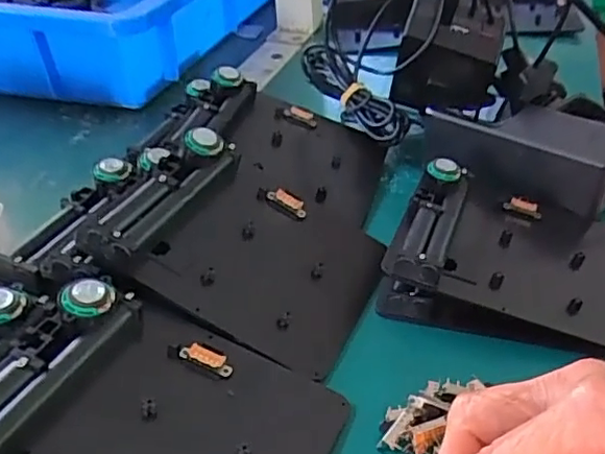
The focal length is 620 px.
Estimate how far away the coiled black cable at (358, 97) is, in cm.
46.9
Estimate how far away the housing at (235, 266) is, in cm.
32.8
